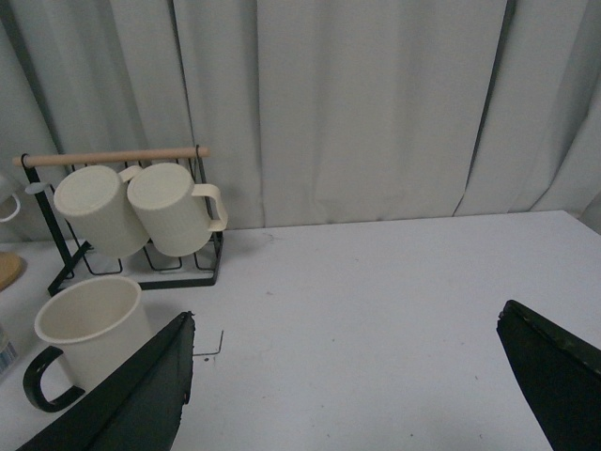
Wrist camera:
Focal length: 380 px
the cup at (100, 334) lateral offset from the jaws - 18.6 cm to the left.
the cup at (100, 334) forward distance from tips along the gripper's axis - 16.3 cm.
